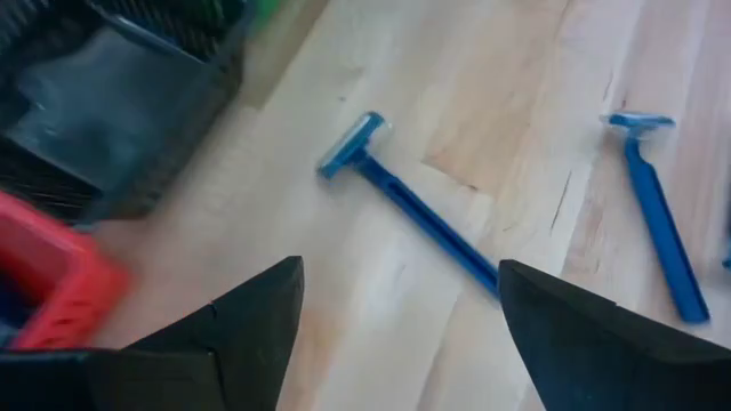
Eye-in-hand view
**What is the distance between the camera and point [331, 386]?**
Roughly 16.7 centimeters.

**how far away is point [308, 258] from the camera in this shot**
Somewhere near 18.1 centimeters.

**Which is closer: point [5, 217], point [569, 38]?**
Pretty sure it's point [5, 217].

**what's the real distance point [221, 49] to point [231, 393]**
approx 13.1 centimeters

**Does point [49, 289] fall at a range of less than 7 centimeters from the camera? Write 1 for yes and 0 for no.**
0

**Please identify which of point [221, 49] and point [231, 393] is nearest the camera.**
Looks like point [231, 393].

**Find the real distance, not the image one, between point [5, 217] and point [569, 38].**
roughly 32.2 centimeters

